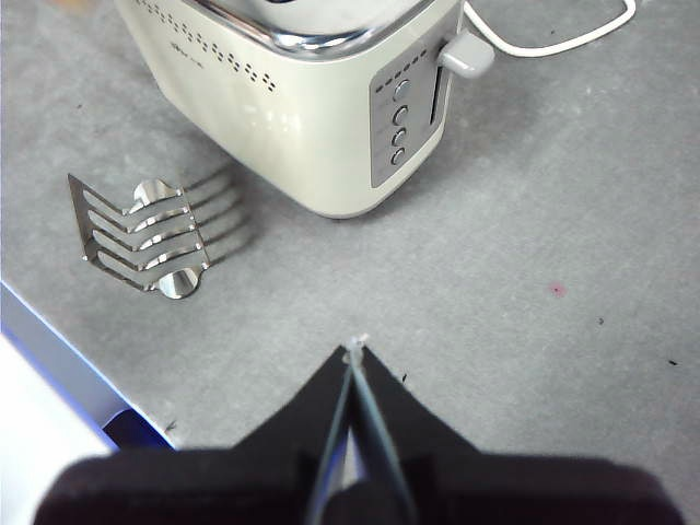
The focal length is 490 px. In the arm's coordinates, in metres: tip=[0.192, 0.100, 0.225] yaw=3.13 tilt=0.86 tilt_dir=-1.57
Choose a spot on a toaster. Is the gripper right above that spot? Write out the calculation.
Toaster: pixel (324, 93)
Spot straight below the gripper: (359, 454)
Error right in the image ≈ -0.020 m
Error up in the image ≈ 0.166 m
Image right, in the arm's axes = (cos(yaw), sin(yaw)) = (cos(3.13), sin(3.13)) = (-1.000, 0.012)
Image up, in the arm's axes = (-sin(yaw), cos(yaw)) = (-0.012, -1.000)
Move = error right × image right + error up × image up = -0.020 × (-1.000, 0.012) + 0.166 × (-0.012, -1.000) = (0.018, -0.166) m
Goal = tip + move = (0.192, 0.100) + (0.018, -0.166) = (0.210, -0.066) m
Length of the move = √(0.018² + (-0.166)²) = 0.167 m
Lined up (within 0.02 m)? 0.167 ≥ 0.02, so no
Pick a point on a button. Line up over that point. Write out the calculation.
Button: pixel (399, 117)
Spot straight below the gripper: (359, 454)
Error right in the image ≈ 0.025 m
Error up in the image ≈ 0.191 m
Image right, in the arm's axes = (cos(yaw), sin(yaw)) = (cos(3.13), sin(3.13)) = (-1.000, 0.012)
Image up, in the arm's axes = (-sin(yaw), cos(yaw)) = (-0.012, -1.000)
Move = error right × image right + error up × image up = 0.025 × (-1.000, 0.012) + 0.191 × (-0.012, -1.000) = (-0.027, -0.191) m
Goal = tip + move = (0.192, 0.100) + (-0.027, -0.191) = (0.165, -0.091) m
Length of the move = √((-0.027)² + (-0.191)²) = 0.193 m
Lined up before moving (within 0.02 m)? 0.193 ≥ 0.02, so no
